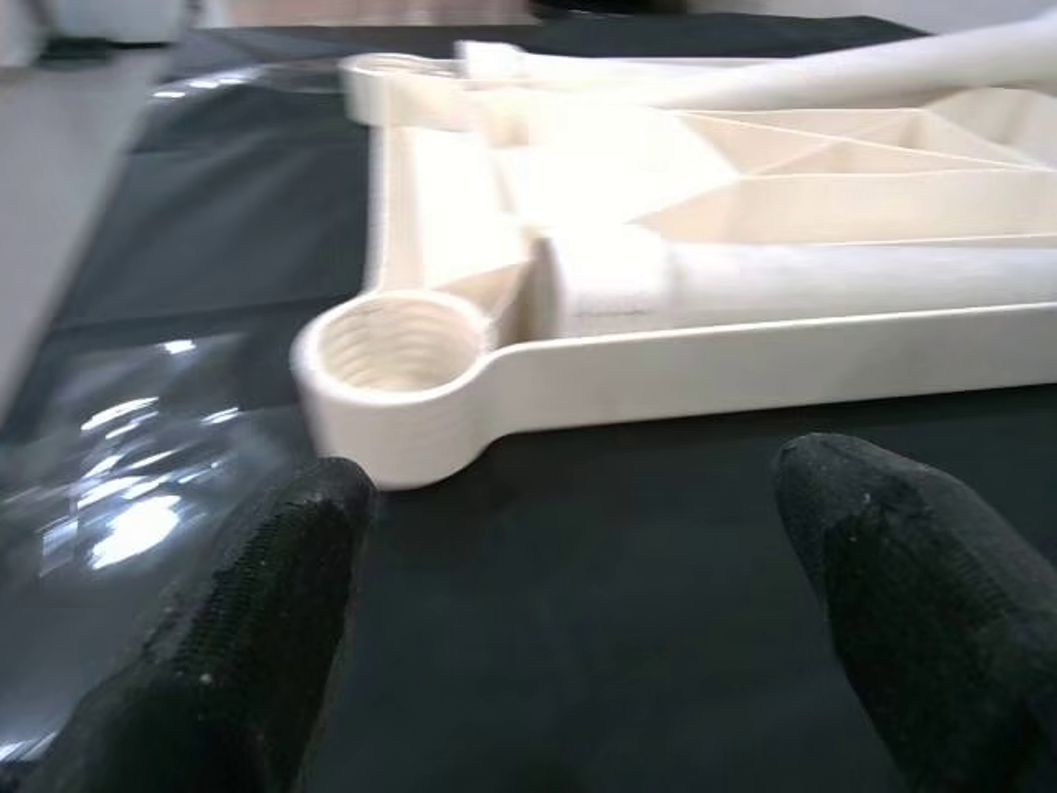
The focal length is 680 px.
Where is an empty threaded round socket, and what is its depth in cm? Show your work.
Position in the image: (397, 349)
Edges: (393, 291), (393, 484)
Apparent size = 484 - 291 = 193 px
Real size: about 5.8 cm
Depth = focal length * real size / apparent size = 680 * 5.8 / 193 = 20.4 cm
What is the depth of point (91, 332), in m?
0.27
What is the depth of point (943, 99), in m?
0.45
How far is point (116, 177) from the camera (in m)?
0.38
